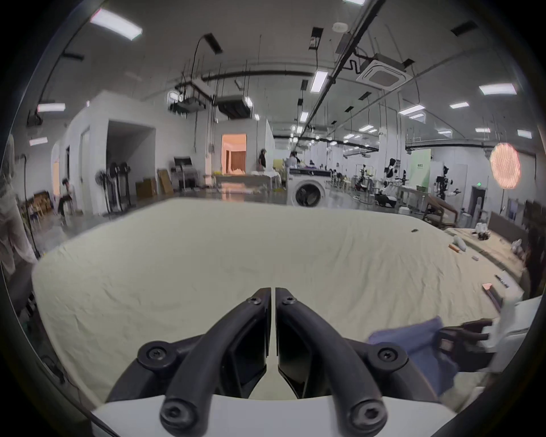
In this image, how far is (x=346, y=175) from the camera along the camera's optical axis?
739.0 cm

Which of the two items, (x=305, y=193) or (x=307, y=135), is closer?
(x=305, y=193)

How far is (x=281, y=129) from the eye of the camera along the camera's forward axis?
746.4 cm

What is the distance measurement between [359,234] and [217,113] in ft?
26.24

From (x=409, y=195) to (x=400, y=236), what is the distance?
607.6 cm

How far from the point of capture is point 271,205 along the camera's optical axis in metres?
1.06

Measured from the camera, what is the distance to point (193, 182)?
5.79 metres

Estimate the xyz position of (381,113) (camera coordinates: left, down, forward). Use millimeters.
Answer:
(-4968, -4829, 5242)

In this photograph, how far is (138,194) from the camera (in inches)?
166.59

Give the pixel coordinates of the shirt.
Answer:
(413,336)

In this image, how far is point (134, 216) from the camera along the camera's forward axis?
680mm

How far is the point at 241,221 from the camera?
2.344ft

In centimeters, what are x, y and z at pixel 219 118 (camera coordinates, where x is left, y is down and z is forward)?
(248.6, -464.3, 623.6)

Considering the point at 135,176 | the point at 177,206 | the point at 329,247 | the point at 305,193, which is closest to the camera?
the point at 329,247

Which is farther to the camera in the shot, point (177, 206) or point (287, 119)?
point (287, 119)

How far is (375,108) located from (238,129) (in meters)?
6.87

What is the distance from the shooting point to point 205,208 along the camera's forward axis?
90.4 centimetres

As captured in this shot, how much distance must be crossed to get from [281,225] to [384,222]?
2.102ft
